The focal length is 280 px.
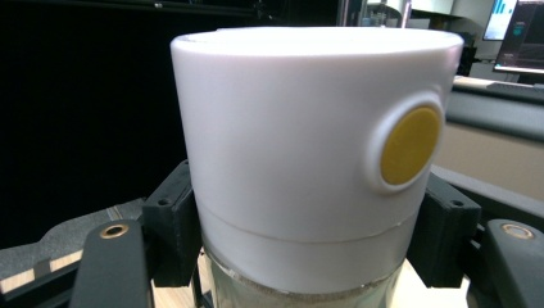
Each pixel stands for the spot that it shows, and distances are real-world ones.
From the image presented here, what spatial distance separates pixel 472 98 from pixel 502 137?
21.2 cm

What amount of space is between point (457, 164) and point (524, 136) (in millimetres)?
282

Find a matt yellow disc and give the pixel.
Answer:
(409,145)

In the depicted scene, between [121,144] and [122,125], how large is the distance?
2.32 inches

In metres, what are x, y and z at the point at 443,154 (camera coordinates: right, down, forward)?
(0.868, 0.004, 1.402)

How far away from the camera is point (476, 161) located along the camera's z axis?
129.9cm

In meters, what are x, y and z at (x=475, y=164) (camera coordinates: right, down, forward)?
(0.962, 0.052, 1.306)

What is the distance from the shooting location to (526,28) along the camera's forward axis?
157.4 cm

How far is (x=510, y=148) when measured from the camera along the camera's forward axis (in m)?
1.19

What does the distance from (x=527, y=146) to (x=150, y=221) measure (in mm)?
1538

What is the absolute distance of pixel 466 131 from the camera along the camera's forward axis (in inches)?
51.10

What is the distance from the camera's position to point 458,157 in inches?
53.25

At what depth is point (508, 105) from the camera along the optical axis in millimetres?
1169

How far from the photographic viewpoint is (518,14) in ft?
5.24

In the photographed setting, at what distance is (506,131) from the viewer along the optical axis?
118.9cm
